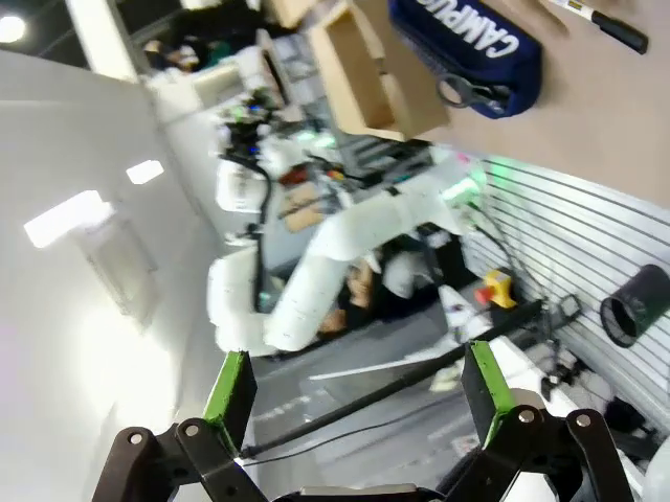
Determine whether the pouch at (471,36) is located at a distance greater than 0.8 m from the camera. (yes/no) No
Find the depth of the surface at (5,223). About 1.55 m from the camera.
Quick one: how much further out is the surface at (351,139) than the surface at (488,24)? About 1.98 m.
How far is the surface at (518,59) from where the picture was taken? The depth is 0.29 m.
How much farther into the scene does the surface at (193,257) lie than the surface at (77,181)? Around 1.68 m, I think.
